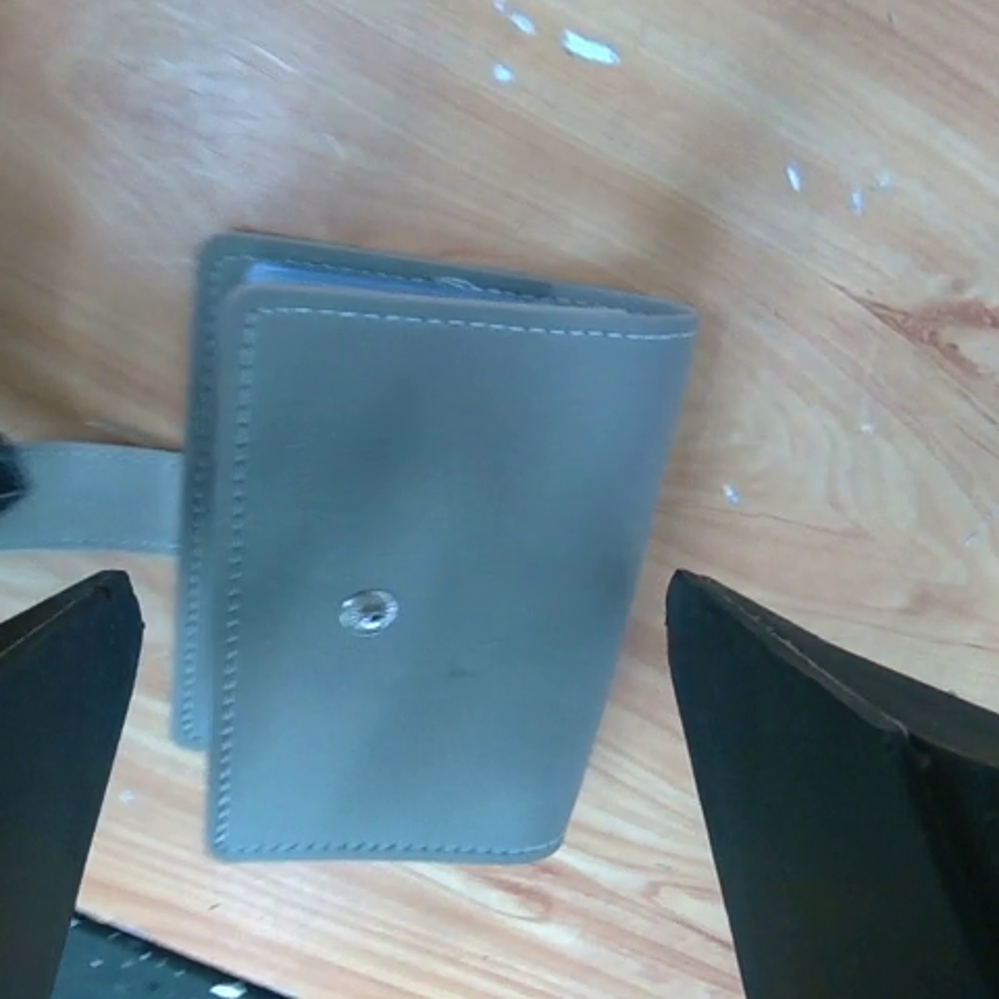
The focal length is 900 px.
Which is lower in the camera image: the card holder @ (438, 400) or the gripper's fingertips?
the gripper's fingertips

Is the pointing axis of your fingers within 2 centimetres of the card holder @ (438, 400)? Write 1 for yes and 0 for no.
0

